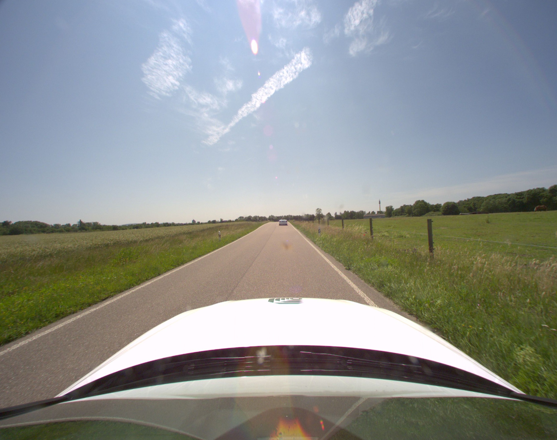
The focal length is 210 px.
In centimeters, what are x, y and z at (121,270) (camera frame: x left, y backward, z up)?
(535, -691, -169)

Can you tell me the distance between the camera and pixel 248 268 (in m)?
6.51

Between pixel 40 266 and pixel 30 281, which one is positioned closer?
pixel 30 281

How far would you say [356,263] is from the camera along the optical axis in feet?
20.3

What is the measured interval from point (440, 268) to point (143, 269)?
25.7ft

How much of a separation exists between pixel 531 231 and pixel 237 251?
56.4ft

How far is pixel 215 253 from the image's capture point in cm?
1024

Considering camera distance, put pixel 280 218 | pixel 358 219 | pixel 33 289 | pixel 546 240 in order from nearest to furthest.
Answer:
pixel 33 289 < pixel 546 240 < pixel 280 218 < pixel 358 219

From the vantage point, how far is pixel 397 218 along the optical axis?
41.4 metres

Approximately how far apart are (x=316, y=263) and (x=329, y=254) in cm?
178

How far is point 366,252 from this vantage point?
25.0ft

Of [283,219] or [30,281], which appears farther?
[283,219]

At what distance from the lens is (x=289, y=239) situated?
50.7 ft

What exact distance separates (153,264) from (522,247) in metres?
13.6

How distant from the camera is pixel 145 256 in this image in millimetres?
8764

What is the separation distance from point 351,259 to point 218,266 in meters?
4.48

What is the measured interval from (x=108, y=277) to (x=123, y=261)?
2586mm

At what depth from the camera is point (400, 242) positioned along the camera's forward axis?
1064cm

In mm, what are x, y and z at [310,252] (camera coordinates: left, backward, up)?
(-1279, -9358, -1493)

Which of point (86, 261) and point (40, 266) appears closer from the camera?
point (40, 266)

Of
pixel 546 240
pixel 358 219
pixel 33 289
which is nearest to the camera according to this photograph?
pixel 33 289

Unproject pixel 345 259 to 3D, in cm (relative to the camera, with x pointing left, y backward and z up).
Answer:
(-211, -701, -135)

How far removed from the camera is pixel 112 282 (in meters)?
5.35
